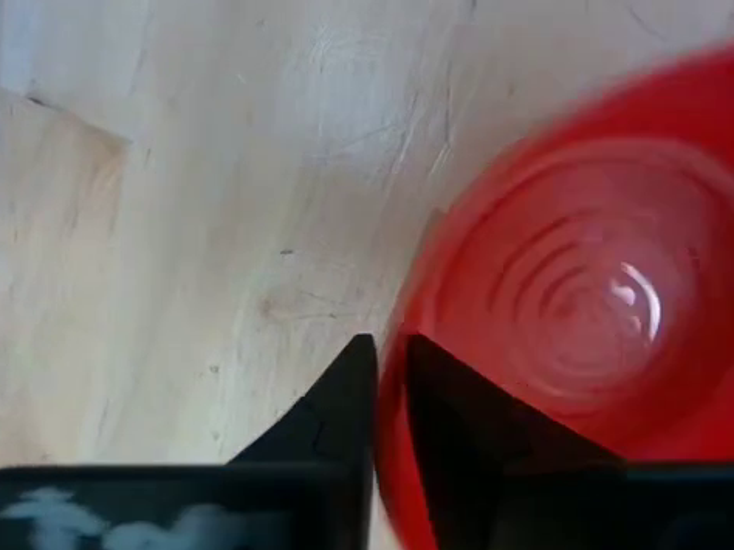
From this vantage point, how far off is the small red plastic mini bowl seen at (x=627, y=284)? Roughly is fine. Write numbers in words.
twelve centimetres
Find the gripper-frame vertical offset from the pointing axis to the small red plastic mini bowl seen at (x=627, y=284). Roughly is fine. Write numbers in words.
one centimetre up
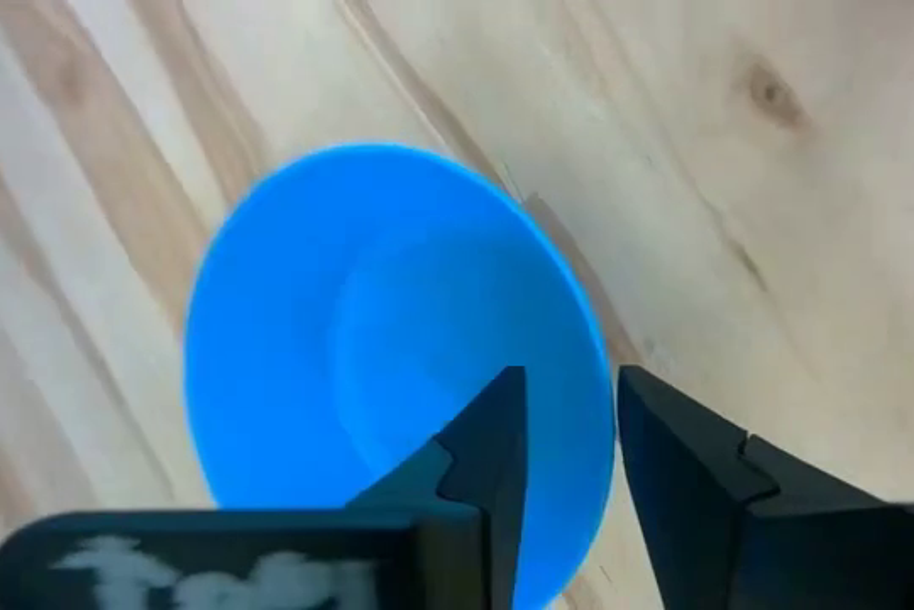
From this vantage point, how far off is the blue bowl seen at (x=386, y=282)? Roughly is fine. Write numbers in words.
seventeen centimetres
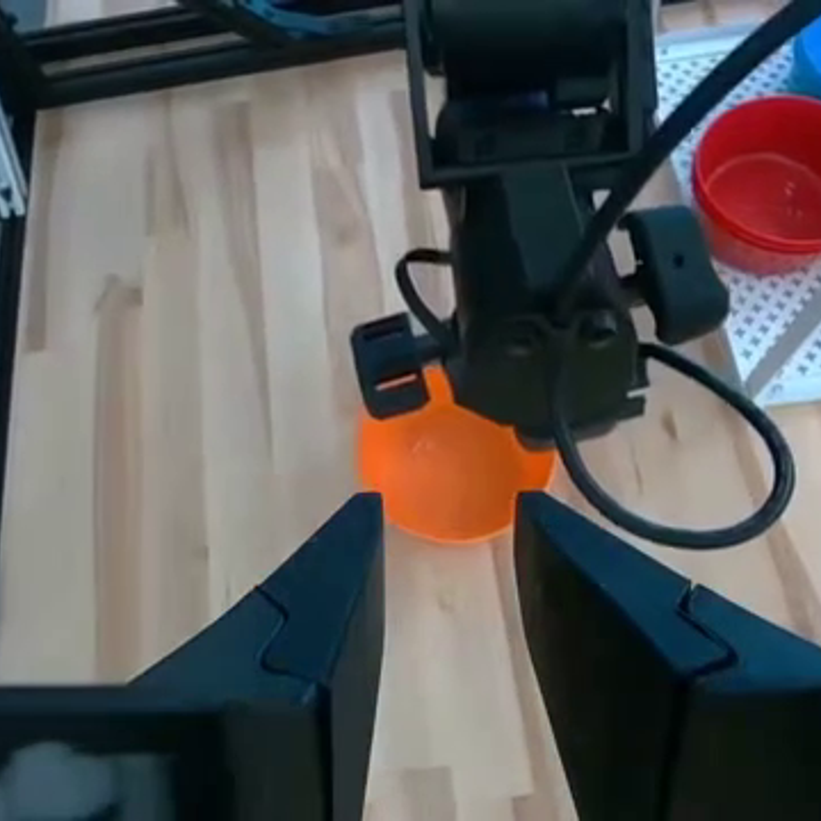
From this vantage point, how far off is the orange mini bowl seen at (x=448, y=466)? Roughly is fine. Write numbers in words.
forty-eight centimetres
